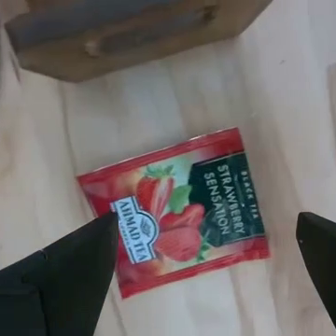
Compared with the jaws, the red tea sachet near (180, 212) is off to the left.
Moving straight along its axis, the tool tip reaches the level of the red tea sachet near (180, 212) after 1.1 in.
